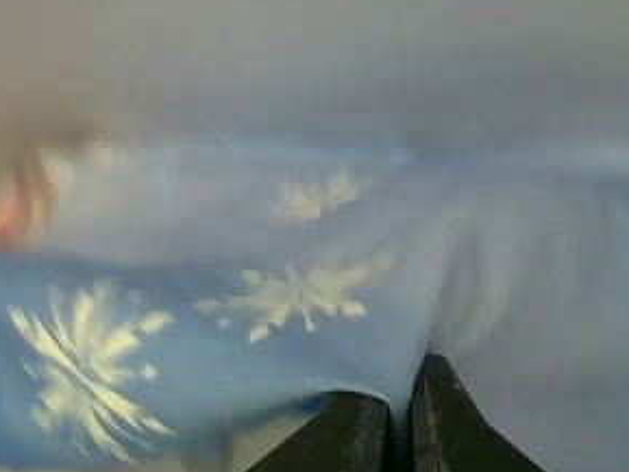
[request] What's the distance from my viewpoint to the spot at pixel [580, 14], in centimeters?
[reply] That's 23.5 cm.
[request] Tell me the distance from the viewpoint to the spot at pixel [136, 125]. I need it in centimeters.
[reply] 29.3 cm from the camera.
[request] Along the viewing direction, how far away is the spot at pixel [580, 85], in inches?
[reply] About 10.5 in.
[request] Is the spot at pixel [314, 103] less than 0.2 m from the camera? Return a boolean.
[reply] false
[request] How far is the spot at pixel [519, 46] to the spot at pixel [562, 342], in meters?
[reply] Approximately 0.099 m.
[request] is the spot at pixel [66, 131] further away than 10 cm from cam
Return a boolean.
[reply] true
